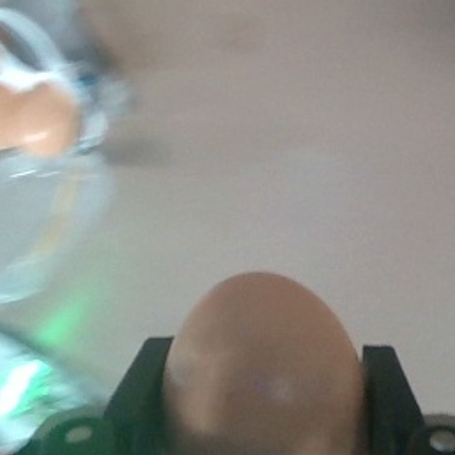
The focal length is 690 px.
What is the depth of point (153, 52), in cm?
38.3
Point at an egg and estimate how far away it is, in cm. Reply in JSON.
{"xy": [264, 379], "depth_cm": 12.8}
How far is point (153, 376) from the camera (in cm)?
13.9
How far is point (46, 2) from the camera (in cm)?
37.5
